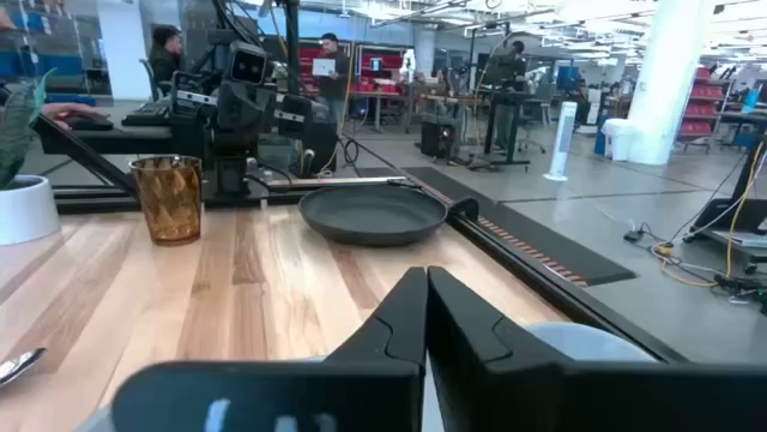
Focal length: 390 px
the spoon at (14,366) along-axis offset from fingertips	14.5 cm
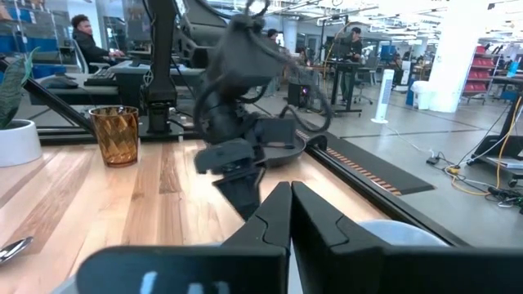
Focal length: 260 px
the spoon at (15,247) along-axis offset from fingertips	14.6 cm
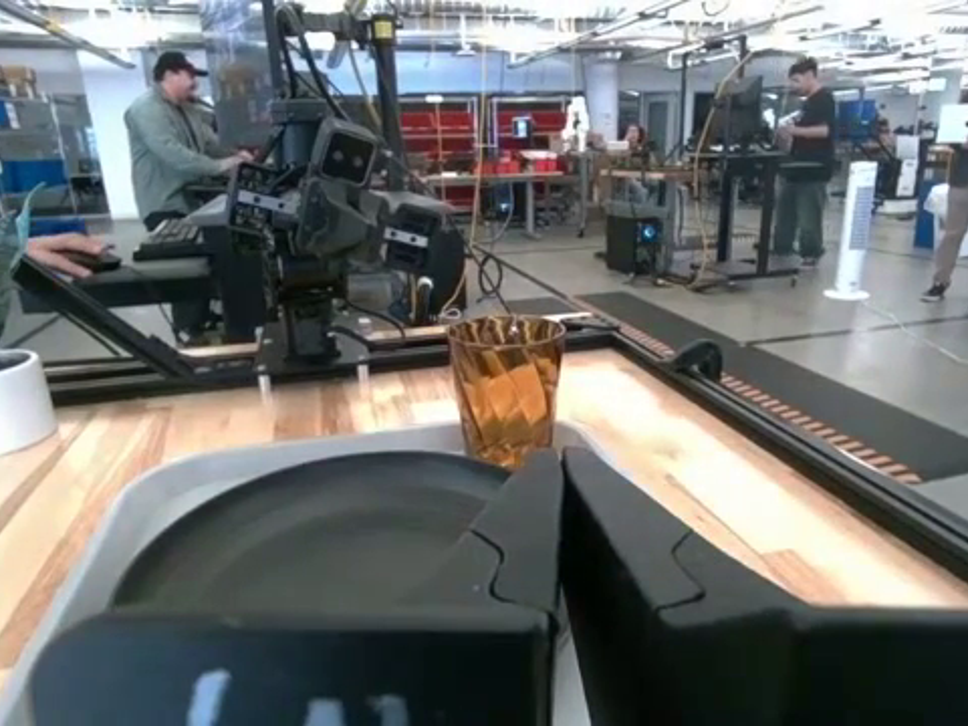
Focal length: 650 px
the cup at (513,392) along-axis offset from fingertips	33.5 cm
